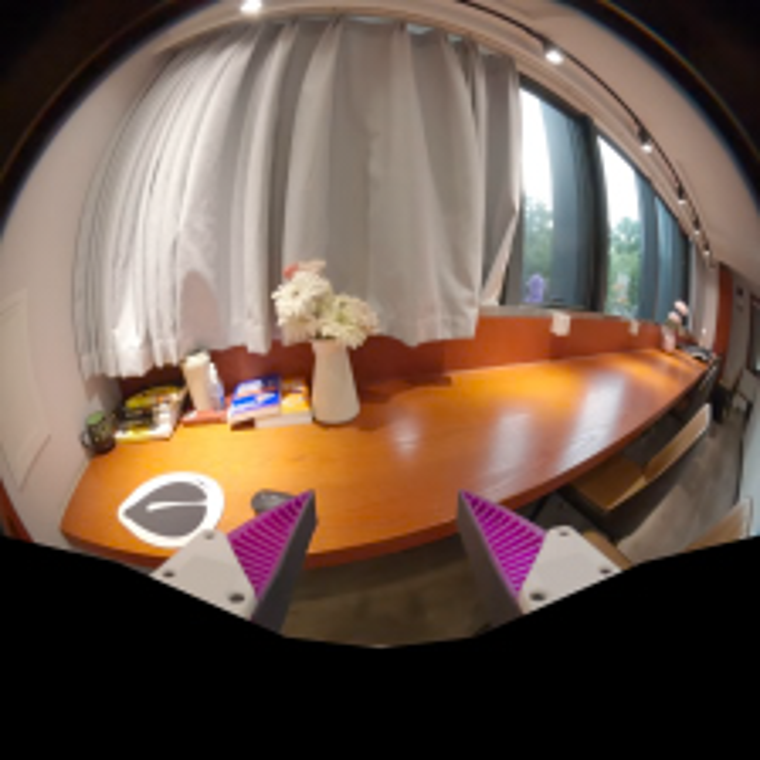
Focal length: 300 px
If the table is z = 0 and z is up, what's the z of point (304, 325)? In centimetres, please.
It's 25.7 centimetres up.
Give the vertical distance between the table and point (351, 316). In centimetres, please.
Its height is 27.6 centimetres.
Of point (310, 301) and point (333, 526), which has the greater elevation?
It's point (310, 301).
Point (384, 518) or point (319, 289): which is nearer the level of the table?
It's point (384, 518).
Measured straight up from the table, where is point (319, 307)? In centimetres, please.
It's 29.9 centimetres up.
